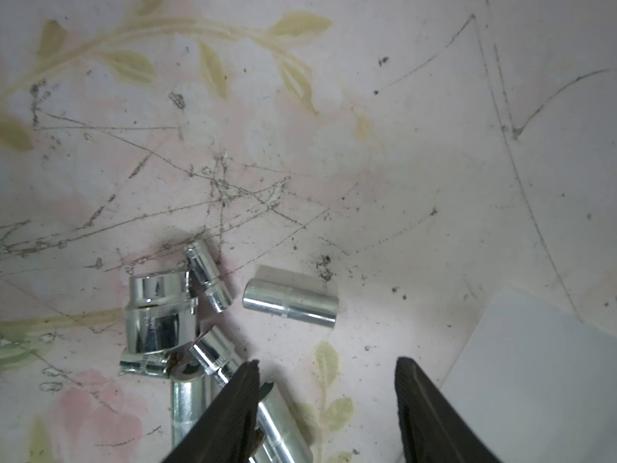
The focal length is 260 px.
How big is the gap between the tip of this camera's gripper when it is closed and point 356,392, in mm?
67

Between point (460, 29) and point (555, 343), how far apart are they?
0.15 meters

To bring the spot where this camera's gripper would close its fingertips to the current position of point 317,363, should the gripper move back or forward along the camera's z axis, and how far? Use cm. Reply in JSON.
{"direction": "forward", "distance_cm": 5.2}

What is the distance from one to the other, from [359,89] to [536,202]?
0.10 m

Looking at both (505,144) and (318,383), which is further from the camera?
(318,383)

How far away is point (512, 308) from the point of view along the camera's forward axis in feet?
0.42

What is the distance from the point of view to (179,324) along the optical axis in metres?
0.13

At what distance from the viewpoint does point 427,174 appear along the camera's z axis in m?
0.13

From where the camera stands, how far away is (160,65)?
0.14 meters

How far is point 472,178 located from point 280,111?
10.0cm

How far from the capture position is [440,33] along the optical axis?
0.12 meters

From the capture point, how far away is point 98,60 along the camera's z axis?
0.14 metres

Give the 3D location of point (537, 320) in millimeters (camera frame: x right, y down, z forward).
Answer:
(120, 44, 128)

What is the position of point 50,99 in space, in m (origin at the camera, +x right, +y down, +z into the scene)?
(-0.136, -0.065, 0.145)

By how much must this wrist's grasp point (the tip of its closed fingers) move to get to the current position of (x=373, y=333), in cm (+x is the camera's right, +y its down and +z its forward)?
(2.9, 0.4, 4.6)

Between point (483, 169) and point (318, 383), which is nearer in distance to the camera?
point (483, 169)

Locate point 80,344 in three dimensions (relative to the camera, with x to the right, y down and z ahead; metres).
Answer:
(-0.135, 0.063, 0.165)

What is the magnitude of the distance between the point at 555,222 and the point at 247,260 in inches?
6.27

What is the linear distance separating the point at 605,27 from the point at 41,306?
0.32 meters

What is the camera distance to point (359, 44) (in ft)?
0.40

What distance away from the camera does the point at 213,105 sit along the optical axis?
135 mm

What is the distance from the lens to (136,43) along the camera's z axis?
0.14m

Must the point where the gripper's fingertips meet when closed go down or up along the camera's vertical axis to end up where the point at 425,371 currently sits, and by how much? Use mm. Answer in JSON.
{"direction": "down", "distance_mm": 23}

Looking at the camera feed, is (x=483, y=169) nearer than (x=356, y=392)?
Yes
